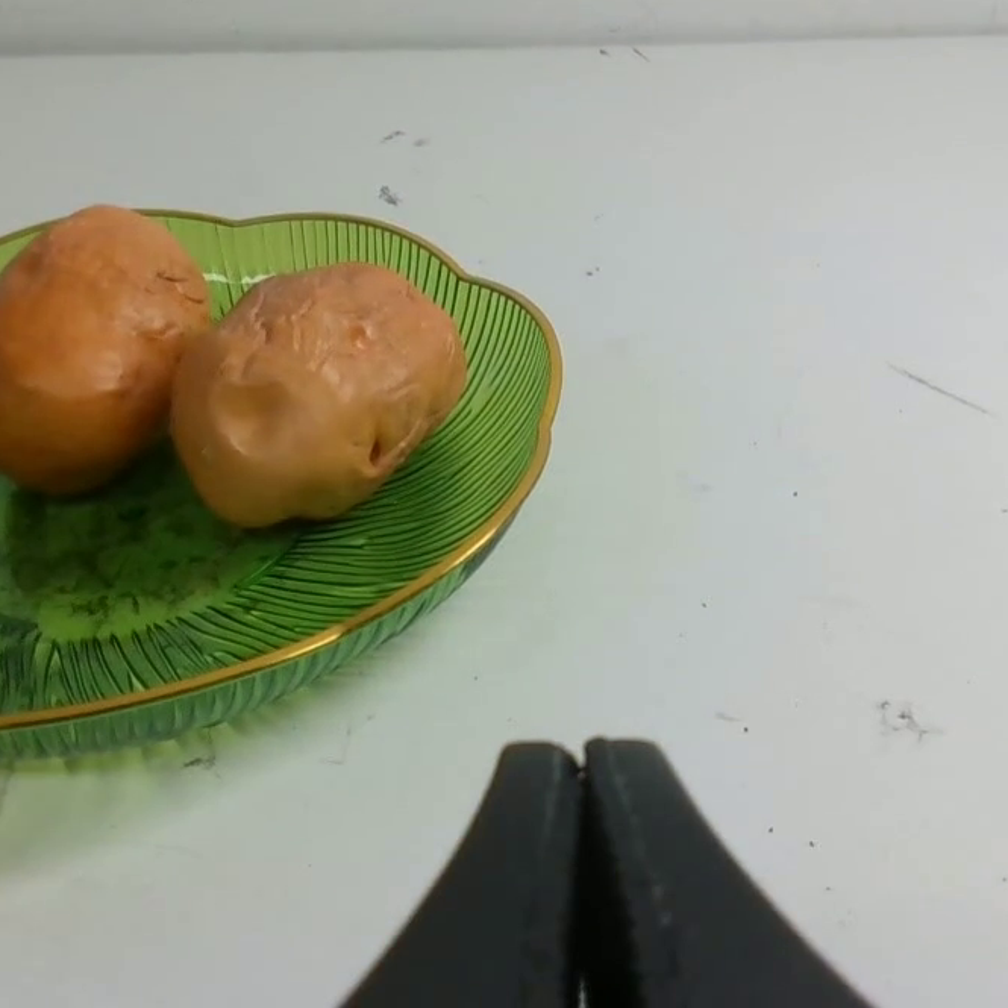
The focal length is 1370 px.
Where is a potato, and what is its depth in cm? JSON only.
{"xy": [320, 381], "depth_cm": 35.7}
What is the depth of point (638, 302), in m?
0.507
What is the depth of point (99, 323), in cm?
38.1
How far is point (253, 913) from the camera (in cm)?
29.0
